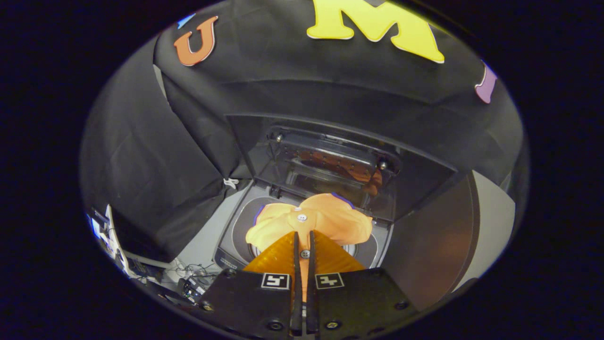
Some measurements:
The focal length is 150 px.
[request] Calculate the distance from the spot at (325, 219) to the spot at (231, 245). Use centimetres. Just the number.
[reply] 28.7
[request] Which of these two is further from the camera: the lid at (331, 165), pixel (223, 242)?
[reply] pixel (223, 242)
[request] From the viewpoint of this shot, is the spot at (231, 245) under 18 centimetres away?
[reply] no
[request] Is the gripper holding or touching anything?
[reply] The gripper's fingertips appear to be at a soft, pale orange item, though it's hard to tell whether they are gripping it.
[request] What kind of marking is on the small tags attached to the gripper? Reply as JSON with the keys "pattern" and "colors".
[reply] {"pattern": "blocky square marker code", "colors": ["black", "white"]}
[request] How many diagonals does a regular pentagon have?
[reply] A regular pentagon has five diagonals.
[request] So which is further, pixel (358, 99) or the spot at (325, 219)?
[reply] pixel (358, 99)
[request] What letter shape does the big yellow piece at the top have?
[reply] It is shaped like a capital letter M.
